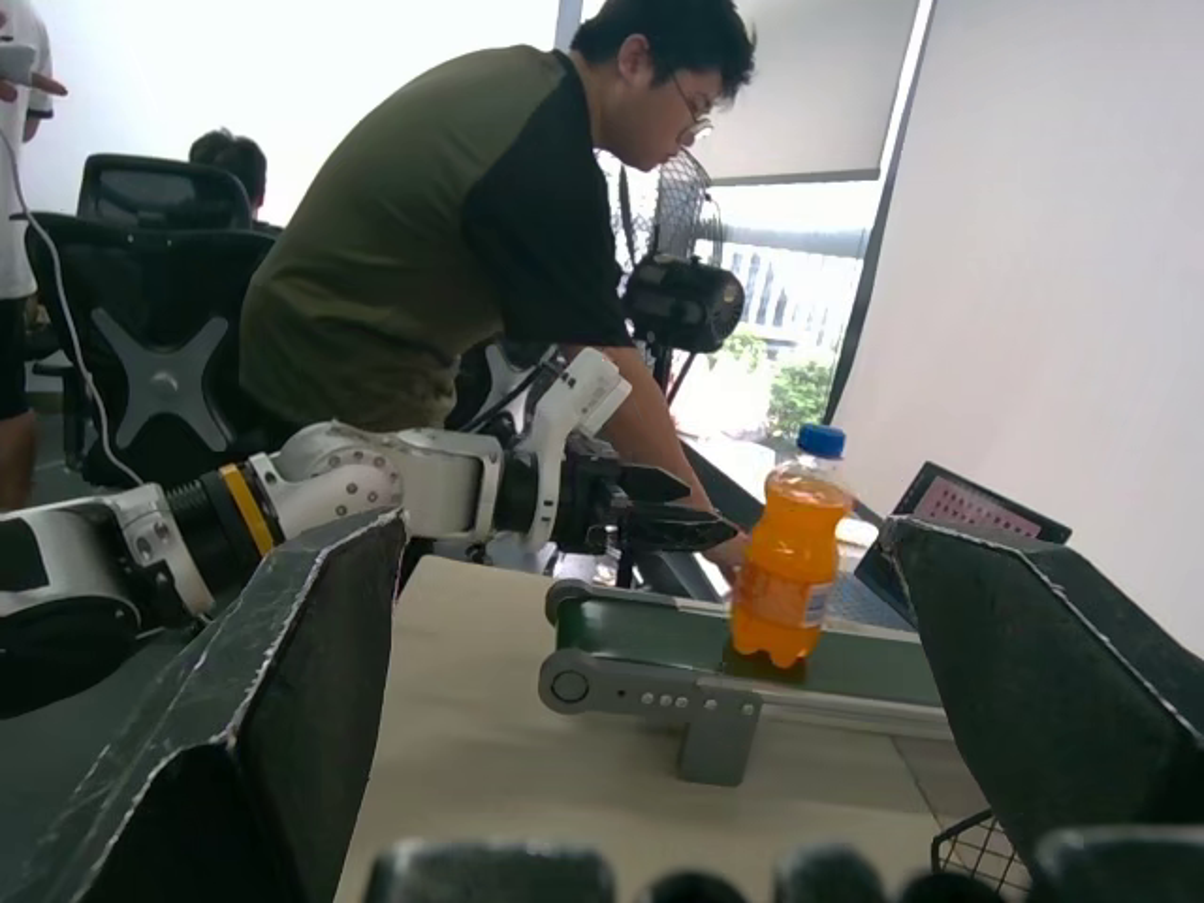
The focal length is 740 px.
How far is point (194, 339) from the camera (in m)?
1.090
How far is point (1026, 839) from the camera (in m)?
0.073
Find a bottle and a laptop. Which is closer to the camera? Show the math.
Bottle: pixel (792, 559), depth ≈ 43.4 cm
Laptop: pixel (960, 499), depth ≈ 102.4 cm
Depths: 43.4 < 102.4
Answer: bottle
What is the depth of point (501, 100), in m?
0.881
